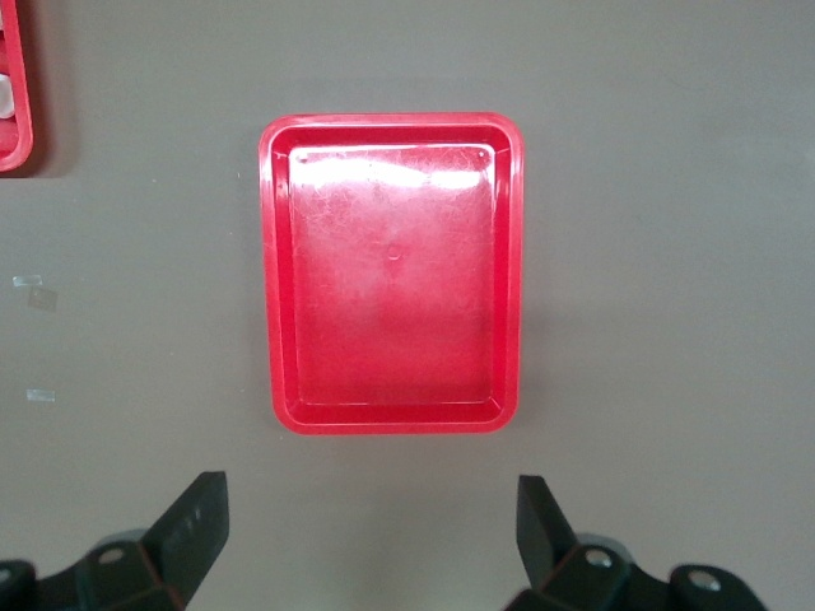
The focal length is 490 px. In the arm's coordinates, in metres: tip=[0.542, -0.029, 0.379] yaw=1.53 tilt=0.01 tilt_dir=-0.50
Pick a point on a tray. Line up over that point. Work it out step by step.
Tray: pixel (391, 213)
Where the gripper would land: (399, 316)
Gap right in the image ≈ -0.007 m
Gap up in the image ≈ 0.113 m
Image right, in the arm's axes = (cos(yaw), sin(yaw)) = (cos(1.53), sin(1.53)) = (0.041, 0.999)
Image up, in the arm's axes = (-sin(yaw), cos(yaw)) = (-0.999, 0.041)
Move = gap right · image right + gap up · image up = -0.007 · (0.041, 0.999) + 0.113 · (-0.999, 0.041) = (-0.113, -0.002) m
Goal = tip + move = (0.542, -0.029) + (-0.113, -0.002) = (0.429, -0.031) m
Distance to move = √((-0.113)² + (-0.002)²) = 0.113 m
Lined up before moving (within 0.02 m)? 0.113 ≥ 0.02, so no
